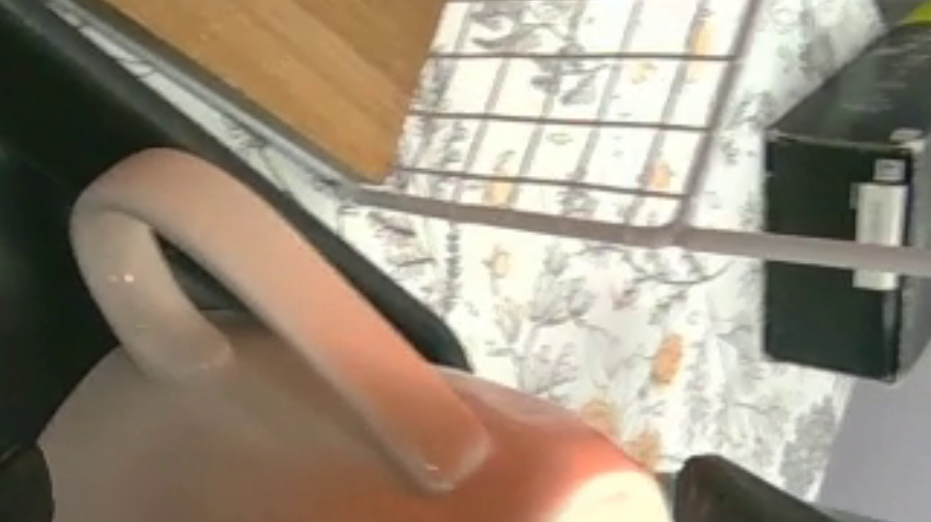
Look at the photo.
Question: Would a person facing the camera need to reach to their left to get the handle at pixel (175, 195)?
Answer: No

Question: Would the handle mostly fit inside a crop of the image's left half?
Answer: Yes

